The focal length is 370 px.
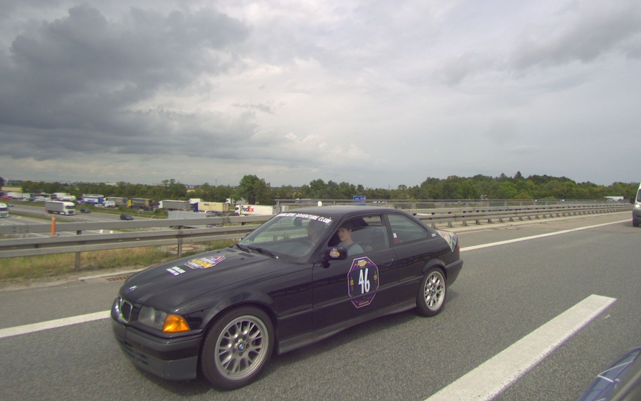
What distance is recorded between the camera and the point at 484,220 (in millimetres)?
19294

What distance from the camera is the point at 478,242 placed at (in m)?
11.4

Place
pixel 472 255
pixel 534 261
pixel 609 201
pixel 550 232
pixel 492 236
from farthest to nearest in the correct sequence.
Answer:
pixel 609 201 > pixel 550 232 > pixel 492 236 > pixel 472 255 > pixel 534 261

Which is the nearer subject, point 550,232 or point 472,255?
point 472,255

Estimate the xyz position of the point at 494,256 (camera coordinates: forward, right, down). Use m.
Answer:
(8.92, 4.20, 1.29)

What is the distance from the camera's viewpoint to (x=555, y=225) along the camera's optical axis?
59.9 feet

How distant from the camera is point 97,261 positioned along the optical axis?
300 inches

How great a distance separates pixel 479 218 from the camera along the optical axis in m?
18.0

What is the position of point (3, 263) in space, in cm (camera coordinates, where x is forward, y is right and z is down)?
(726, -634, 121)

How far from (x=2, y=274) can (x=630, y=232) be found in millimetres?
20367

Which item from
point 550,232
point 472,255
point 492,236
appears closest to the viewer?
point 472,255

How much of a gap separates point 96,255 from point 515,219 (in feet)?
65.6

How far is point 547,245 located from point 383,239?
8.12 m

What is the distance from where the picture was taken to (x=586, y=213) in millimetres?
28336

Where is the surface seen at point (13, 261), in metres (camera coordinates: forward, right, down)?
(7.46, -6.31, 1.19)

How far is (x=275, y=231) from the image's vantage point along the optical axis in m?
4.72

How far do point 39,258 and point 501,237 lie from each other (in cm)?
1350

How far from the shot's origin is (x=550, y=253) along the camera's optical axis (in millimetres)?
9346

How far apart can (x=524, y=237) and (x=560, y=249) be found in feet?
9.85

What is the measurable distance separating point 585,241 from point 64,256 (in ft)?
48.9

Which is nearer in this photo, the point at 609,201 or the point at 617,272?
the point at 617,272

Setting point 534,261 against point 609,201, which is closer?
point 534,261

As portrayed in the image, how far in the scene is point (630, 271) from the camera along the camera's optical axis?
7351 mm
